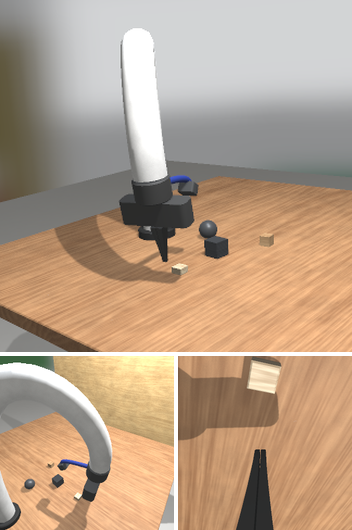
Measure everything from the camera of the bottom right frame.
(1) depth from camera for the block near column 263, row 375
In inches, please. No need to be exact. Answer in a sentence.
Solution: In camera coordinates, the block near column 263, row 375 has a depth of 5 in.
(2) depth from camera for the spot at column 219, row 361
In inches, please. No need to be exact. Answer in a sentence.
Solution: In camera coordinates, the spot at column 219, row 361 has a depth of 5 in.
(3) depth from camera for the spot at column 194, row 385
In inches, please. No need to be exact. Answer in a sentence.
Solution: In camera coordinates, the spot at column 194, row 385 has a depth of 6 in.
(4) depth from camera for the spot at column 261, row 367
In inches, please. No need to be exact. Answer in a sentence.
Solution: In camera coordinates, the spot at column 261, row 367 has a depth of 5 in.
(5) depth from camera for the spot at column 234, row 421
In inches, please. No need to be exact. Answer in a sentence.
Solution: In camera coordinates, the spot at column 234, row 421 has a depth of 7 in.
